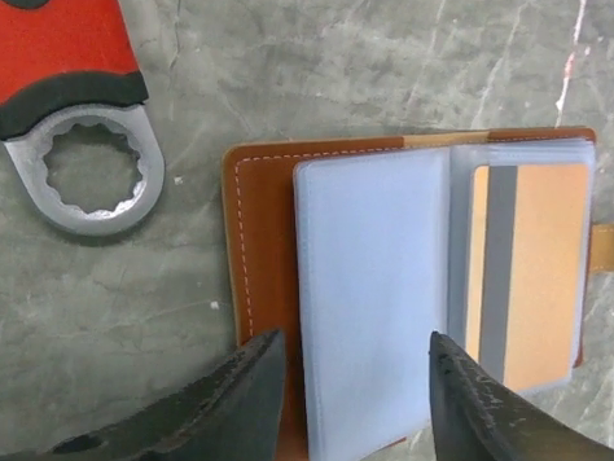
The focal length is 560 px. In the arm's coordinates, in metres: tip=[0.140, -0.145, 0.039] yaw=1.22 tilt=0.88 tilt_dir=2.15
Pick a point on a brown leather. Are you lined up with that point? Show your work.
Brown leather: pixel (257, 185)
Where the gripper would land if it went straight down: (340, 334)
Gap right in the picture ≈ -0.019 m
Gap up in the picture ≈ 0.041 m
Picture right, in the arm's axes = (cos(yaw), sin(yaw)) = (cos(1.22), sin(1.22)) = (0.344, 0.939)
Picture up, in the arm's axes = (-sin(yaw), cos(yaw)) = (-0.939, 0.344)
Move = gap right × picture right + gap up × picture up = -0.019 × (0.344, 0.939) + 0.041 × (-0.939, 0.344) = (-0.045, -0.004) m
New position = tip + move = (0.140, -0.145) + (-0.045, -0.004) = (0.095, -0.149) m
Length of the move = √((-0.045)² + (-0.004)²) = 0.045 m
Lined up (within 0.02 m)? 0.045 ≥ 0.02, so no
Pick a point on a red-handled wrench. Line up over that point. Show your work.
Red-handled wrench: pixel (23, 21)
Where the gripper would land if it went straight down: (340, 334)
Gap right in the picture ≈ -0.067 m
Gap up in the picture ≈ 0.075 m
Picture right, in the arm's axes = (cos(yaw), sin(yaw)) = (cos(1.22), sin(1.22)) = (0.344, 0.939)
Picture up, in the arm's axes = (-sin(yaw), cos(yaw)) = (-0.939, 0.344)
Move = gap right × picture right + gap up × picture up = -0.067 × (0.344, 0.939) + 0.075 × (-0.939, 0.344) = (-0.093, -0.037) m
New position = tip + move = (0.140, -0.145) + (-0.093, -0.037) = (0.047, -0.182) m
Length of the move = √((-0.093)² + (-0.037)²) = 0.100 m
Lined up before moving (within 0.02 m)? 0.100 ≥ 0.02, so no
